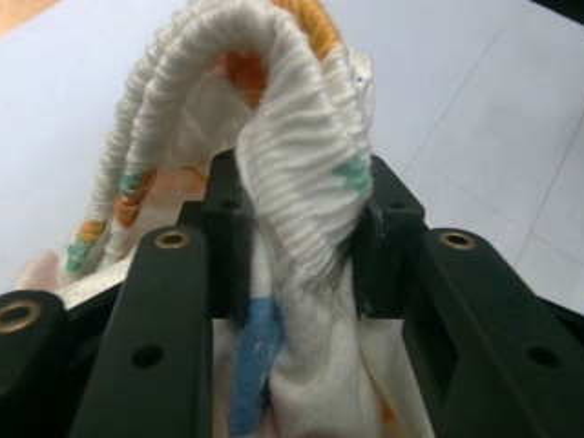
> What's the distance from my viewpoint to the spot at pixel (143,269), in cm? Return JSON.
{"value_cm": 6.9}
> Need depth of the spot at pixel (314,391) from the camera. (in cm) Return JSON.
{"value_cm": 8.5}
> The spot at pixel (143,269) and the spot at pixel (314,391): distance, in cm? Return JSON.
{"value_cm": 4.5}
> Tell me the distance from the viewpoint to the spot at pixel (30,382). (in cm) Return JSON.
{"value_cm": 5.0}
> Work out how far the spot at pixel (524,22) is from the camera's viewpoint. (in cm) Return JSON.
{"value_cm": 38.2}
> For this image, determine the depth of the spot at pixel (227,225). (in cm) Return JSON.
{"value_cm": 8.4}
